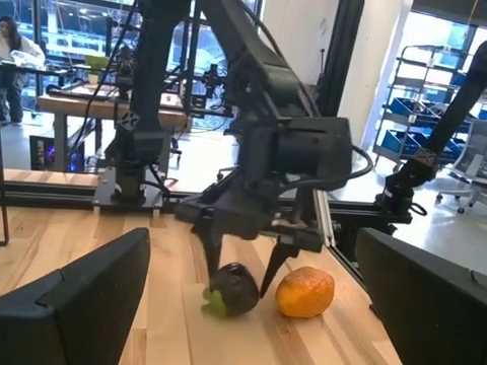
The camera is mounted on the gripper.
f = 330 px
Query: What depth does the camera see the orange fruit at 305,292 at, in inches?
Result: 15.7 in.
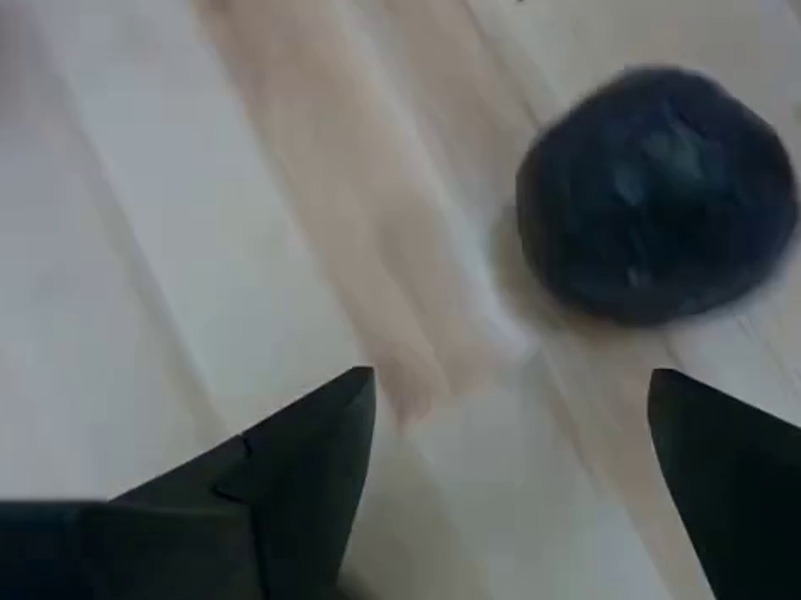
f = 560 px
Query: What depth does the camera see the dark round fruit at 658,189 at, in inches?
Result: 4.3 in.
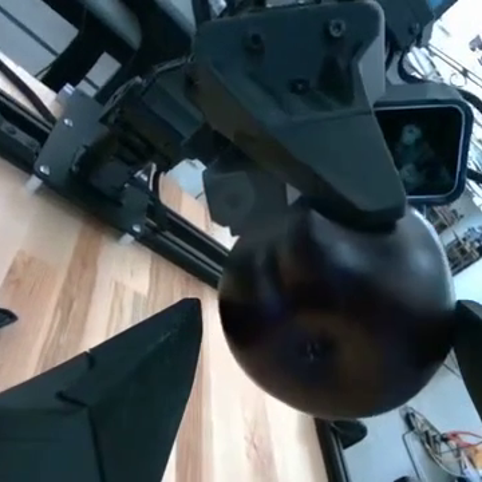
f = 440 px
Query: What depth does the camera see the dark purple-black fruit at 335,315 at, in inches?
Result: 3.6 in.
